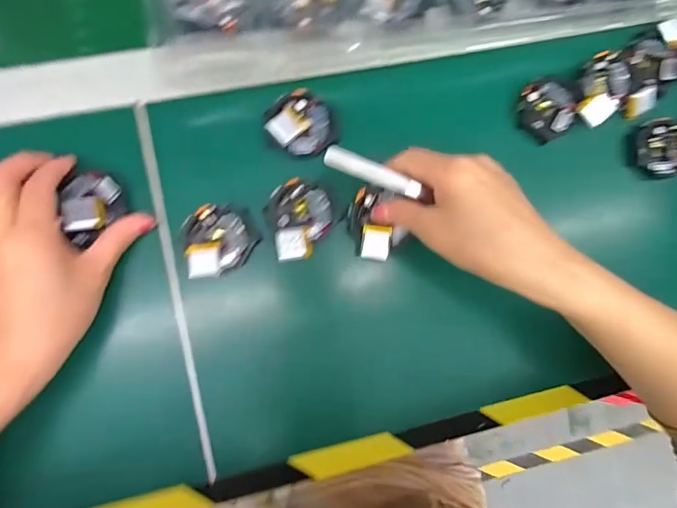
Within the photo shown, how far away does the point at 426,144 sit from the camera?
0.378 metres

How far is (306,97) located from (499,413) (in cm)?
29.1

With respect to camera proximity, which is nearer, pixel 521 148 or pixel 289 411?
pixel 521 148

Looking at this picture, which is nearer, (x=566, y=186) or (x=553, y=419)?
(x=566, y=186)

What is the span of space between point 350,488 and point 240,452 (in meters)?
0.164

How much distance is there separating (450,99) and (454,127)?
24 mm

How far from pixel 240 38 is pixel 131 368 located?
0.888 feet

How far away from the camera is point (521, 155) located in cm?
38.2

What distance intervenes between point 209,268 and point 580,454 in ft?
3.948

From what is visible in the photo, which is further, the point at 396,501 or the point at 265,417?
the point at 265,417

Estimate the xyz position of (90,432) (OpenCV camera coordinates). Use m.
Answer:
(-0.192, 0.138, 0.313)

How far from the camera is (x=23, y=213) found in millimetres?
248

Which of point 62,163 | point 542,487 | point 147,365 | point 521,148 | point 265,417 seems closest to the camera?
point 62,163

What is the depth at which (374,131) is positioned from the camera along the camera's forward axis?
37.0 centimetres

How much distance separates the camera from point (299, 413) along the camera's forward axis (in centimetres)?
54.2

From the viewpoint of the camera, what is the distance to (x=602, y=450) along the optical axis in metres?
1.059

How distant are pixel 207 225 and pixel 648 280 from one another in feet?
1.369

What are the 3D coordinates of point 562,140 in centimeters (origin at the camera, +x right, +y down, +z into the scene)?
(20.4, -10.4, 36.9)

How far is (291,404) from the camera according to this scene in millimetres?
544

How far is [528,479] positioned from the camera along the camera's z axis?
3.497 feet

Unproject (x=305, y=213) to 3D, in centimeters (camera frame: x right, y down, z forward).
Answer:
(-2.5, -3.1, 30.9)

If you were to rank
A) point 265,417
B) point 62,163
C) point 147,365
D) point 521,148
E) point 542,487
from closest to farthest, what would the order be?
point 62,163
point 147,365
point 521,148
point 265,417
point 542,487

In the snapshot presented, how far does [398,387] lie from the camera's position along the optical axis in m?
0.548
